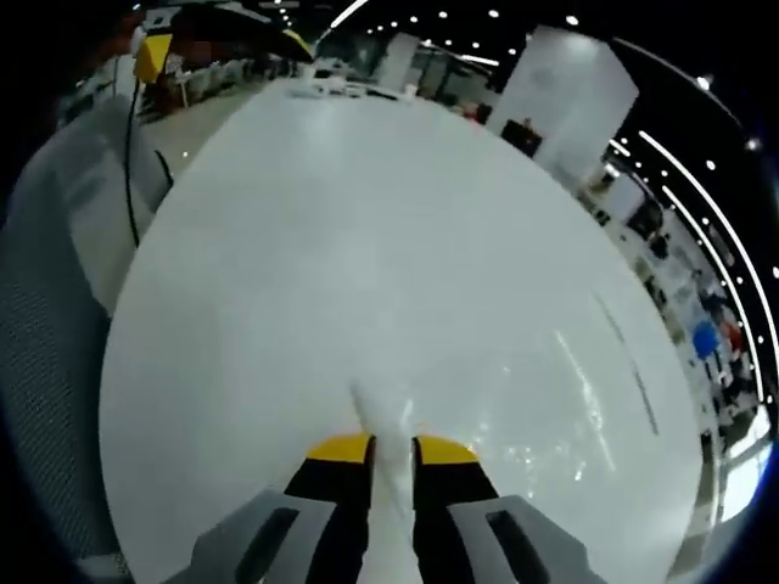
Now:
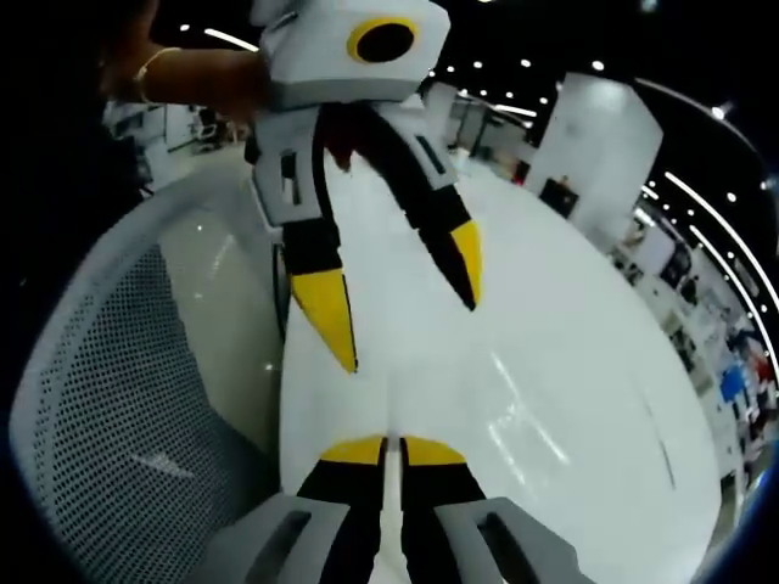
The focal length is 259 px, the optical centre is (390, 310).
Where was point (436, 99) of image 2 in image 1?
[398, 49]
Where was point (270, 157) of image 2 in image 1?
moved
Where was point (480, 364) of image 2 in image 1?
[357, 241]
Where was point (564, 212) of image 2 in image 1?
[528, 153]
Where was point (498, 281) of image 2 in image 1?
[412, 174]
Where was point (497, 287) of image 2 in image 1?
[408, 178]
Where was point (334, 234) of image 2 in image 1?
moved
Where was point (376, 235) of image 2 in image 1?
[275, 141]
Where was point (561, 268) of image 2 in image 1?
[506, 180]
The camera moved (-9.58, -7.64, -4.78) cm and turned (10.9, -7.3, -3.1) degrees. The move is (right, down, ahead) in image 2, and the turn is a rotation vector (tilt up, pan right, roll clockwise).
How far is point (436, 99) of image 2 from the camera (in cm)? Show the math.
Same point in image 1: (398, 49)
Lens distortion: too large to triangulate
Estimated depth ≈ 375.8 cm
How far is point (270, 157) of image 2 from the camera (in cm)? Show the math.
Same point in image 1: it moved, so can't triangulate
Estimated depth ≈ 8.8 cm
